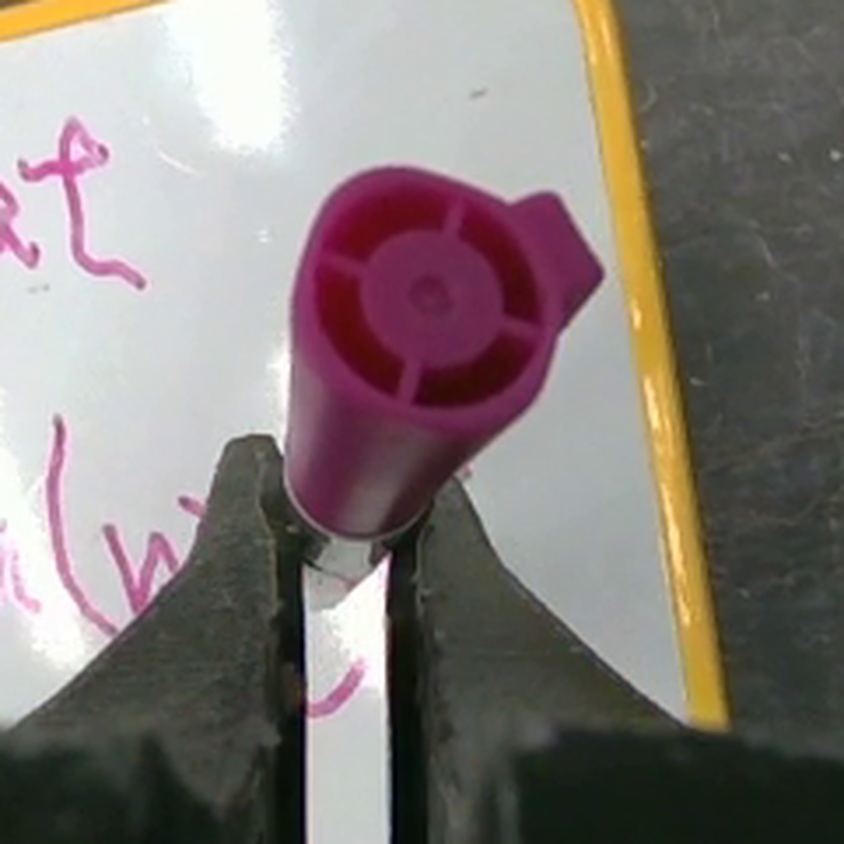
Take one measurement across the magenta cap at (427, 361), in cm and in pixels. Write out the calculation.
Physical span ≈ 1.2 cm
Opposite edges: (292, 337), (540, 382)
Span in the image = √((540 − 292)² + (382 − 337)²) = 252 px
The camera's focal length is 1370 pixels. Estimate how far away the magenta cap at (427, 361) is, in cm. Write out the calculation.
Depth = focal length × physical span / span in the image = 1370 × 1.2 / 252 = 6.5 cm
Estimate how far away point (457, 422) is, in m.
0.066
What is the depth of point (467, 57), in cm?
22.6
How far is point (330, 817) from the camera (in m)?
0.252
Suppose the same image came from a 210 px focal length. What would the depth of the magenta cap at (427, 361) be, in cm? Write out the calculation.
Depth = focal length × physical span / span in the image = 210 × 1.2 / 252 = 1.0 cm
